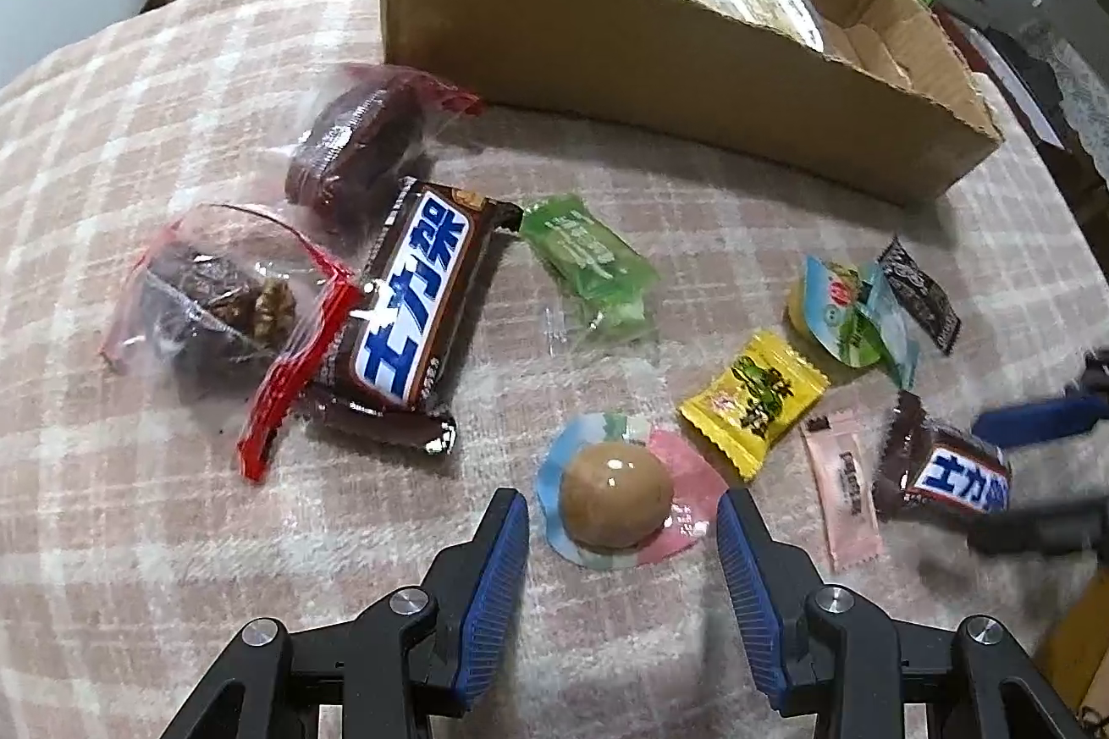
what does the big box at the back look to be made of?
It looks like brown corrugated cardboard.
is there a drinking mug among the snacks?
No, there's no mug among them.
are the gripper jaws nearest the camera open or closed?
They're open, with a gap between them.
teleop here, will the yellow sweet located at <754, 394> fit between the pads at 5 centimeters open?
yes
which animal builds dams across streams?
the beaver
